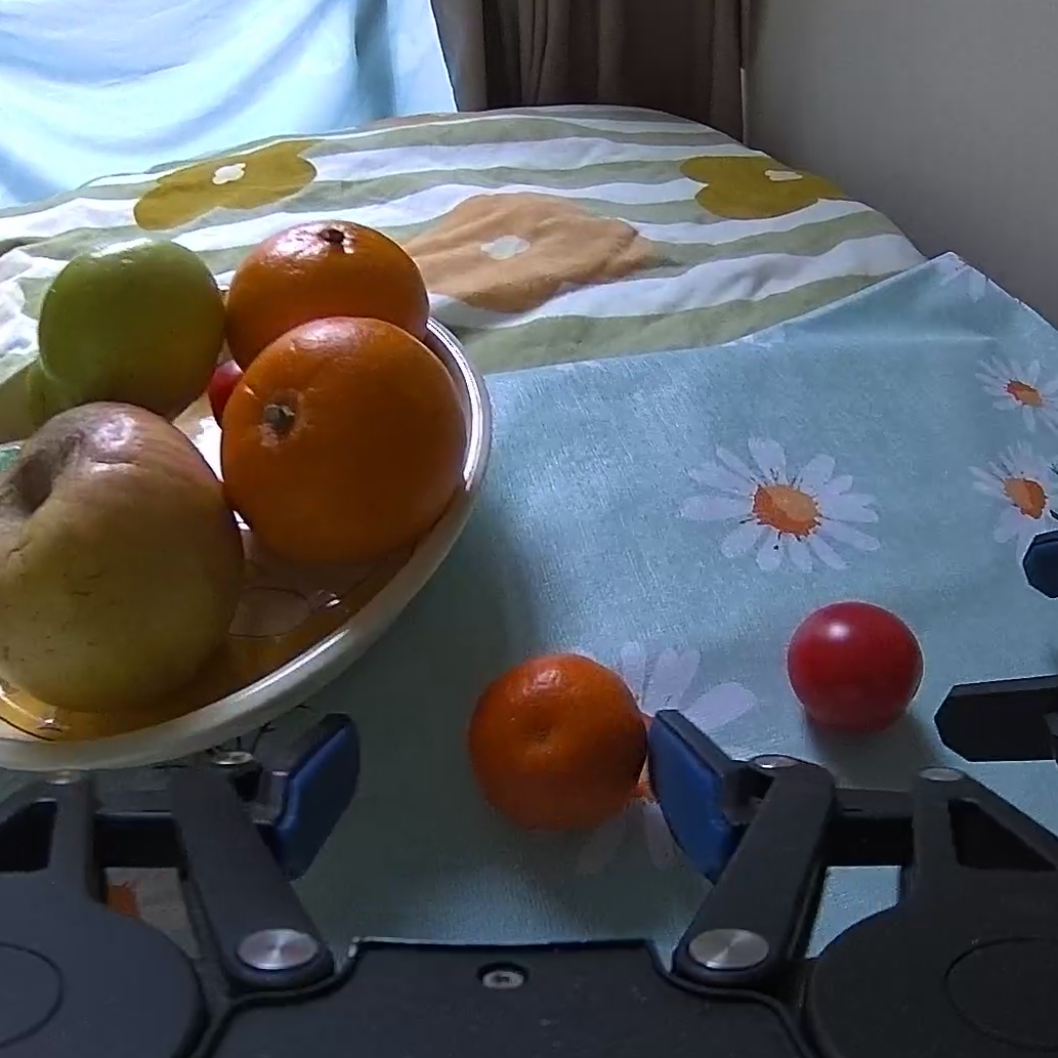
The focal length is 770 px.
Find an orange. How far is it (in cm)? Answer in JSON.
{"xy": [341, 431], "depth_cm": 15.4}
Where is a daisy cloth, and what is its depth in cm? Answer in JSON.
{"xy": [887, 445], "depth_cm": 24.3}
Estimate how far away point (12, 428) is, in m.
0.234
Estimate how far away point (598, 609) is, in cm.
20.1
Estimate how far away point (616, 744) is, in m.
0.145
